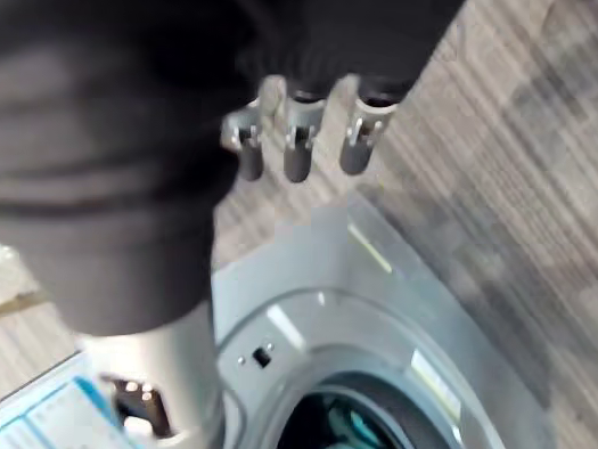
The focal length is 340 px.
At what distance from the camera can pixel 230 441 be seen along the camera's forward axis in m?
0.259

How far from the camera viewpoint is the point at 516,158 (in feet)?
1.632

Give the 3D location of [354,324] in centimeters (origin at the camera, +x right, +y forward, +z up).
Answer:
(6.7, 40.6, -12.0)

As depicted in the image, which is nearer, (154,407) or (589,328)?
(154,407)

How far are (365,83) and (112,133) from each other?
103 mm

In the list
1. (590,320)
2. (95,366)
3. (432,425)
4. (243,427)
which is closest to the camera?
(95,366)

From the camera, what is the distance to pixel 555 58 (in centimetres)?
43.8

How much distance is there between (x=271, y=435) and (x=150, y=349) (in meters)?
0.266

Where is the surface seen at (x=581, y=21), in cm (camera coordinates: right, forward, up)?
(34.1, 41.5, 24.6)

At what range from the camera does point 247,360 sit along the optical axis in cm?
30.2

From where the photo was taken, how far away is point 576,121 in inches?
17.75

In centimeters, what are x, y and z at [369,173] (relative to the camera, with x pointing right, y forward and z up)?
(12.6, 61.4, 9.0)

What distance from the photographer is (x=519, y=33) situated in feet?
1.461

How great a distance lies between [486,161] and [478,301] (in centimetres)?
25.0

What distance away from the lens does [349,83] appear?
547 millimetres

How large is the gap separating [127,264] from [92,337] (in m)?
0.018

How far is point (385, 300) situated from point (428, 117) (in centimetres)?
28.8

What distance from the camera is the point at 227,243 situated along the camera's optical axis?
82.8 cm

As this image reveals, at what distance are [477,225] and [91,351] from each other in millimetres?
594

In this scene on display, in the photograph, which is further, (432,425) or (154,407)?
(432,425)

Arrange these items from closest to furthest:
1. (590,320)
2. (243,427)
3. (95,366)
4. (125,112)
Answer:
(125,112)
(95,366)
(243,427)
(590,320)

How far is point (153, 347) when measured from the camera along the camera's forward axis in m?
0.061

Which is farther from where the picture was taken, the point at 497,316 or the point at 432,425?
the point at 497,316
